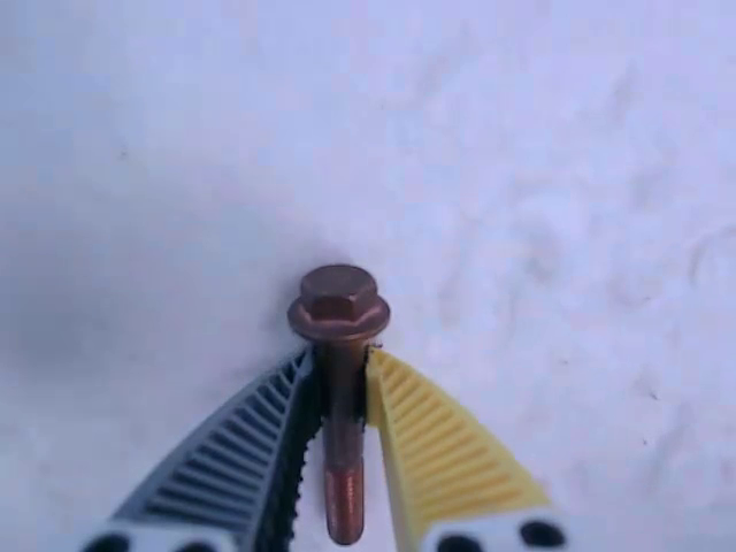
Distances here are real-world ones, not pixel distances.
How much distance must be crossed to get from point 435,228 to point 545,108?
30 millimetres

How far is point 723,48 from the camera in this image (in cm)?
9.2

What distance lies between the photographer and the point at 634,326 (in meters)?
0.112

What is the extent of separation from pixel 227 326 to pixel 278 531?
46 millimetres

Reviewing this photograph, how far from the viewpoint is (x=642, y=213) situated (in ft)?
0.338

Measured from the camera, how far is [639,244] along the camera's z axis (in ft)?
0.345

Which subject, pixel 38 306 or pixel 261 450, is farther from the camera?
pixel 38 306

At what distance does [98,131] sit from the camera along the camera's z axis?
100mm

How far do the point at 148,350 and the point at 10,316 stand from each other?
0.100 feet

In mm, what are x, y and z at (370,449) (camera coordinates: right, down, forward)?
(0, 41, 124)

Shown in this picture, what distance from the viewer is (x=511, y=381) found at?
4.59 inches

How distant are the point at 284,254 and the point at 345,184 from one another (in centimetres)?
2.0

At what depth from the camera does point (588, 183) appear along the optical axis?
0.101 meters

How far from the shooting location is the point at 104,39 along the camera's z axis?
94 mm

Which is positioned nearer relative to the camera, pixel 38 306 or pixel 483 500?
pixel 483 500

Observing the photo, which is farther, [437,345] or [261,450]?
[437,345]

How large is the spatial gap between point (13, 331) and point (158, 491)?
0.061m

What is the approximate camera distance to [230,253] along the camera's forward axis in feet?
0.354

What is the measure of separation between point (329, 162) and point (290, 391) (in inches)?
1.80

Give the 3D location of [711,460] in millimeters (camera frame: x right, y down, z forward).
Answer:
(82, 43, 124)

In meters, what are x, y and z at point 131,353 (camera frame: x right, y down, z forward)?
(-0.053, 0.017, 0.117)
